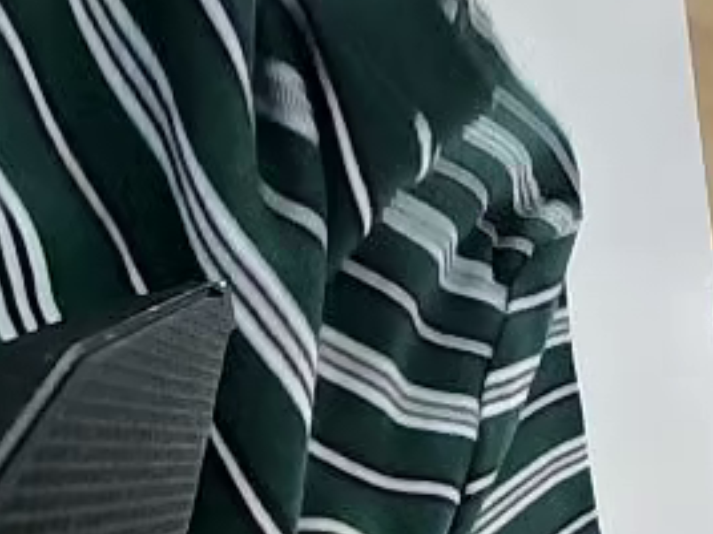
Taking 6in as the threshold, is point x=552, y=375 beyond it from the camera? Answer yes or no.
yes
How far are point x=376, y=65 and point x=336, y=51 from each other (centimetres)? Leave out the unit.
0.9
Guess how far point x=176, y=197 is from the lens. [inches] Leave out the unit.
5.4
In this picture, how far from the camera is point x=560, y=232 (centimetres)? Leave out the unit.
22.4
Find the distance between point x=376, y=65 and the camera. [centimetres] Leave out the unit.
16.4
